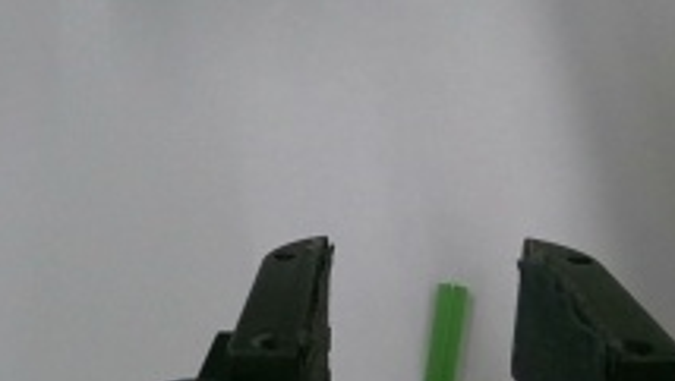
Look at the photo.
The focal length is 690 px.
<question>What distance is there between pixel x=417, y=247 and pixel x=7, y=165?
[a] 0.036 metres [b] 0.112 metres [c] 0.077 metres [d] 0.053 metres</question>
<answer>[b] 0.112 metres</answer>
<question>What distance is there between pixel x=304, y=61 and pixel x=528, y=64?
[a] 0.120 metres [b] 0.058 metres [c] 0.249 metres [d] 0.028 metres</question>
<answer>[b] 0.058 metres</answer>
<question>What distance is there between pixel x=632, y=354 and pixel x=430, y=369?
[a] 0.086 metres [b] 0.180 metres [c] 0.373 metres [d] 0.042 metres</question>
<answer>[a] 0.086 metres</answer>
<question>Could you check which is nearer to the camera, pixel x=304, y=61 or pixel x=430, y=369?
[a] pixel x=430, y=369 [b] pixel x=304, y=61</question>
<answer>[a] pixel x=430, y=369</answer>
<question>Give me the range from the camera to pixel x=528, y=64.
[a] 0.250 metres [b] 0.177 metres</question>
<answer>[b] 0.177 metres</answer>
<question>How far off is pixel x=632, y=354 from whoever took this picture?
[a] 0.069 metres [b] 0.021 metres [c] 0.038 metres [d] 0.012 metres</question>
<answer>[a] 0.069 metres</answer>
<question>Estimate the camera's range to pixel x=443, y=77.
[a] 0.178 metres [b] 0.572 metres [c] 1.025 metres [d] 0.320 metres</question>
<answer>[a] 0.178 metres</answer>
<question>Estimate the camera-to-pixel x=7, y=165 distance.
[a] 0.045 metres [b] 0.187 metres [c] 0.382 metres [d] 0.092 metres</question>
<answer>[b] 0.187 metres</answer>
